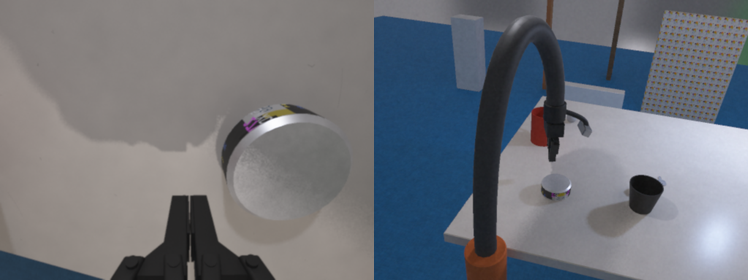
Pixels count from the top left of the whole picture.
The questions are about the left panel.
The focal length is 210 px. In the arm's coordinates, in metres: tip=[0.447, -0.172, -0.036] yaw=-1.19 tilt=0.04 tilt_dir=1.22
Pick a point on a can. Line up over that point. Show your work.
Can: pixel (285, 162)
Where the gripper would land: (189, 156)
Error right in the picture ≈ 0.063 m
Error up in the picture ≈ 0.015 m (as if seen from straight overhead; perspective puts the point's pixel below the landing spot)
Picture right, in the arm's axes = (cos(yaw), sin(yaw)) = (cos(-1.19), sin(-1.19)) = (0.372, -0.928)
Picture up, in the arm's axes = (-sin(yaw), cos(yaw)) = (0.928, 0.372)
Move = error right * picture right + error up * picture up = 0.063 * (0.372, -0.928) + 0.015 * (0.928, 0.372) = (0.037, -0.053) m
Target = tip + move = (0.447, -0.172) + (0.037, -0.053) = (0.484, -0.225) m
Distance to move = sqrt(0.037^2 + (-0.053)^2) = 0.065 m
Already lined up (within 0.02 m)? 0.065 >= 0.02, so no
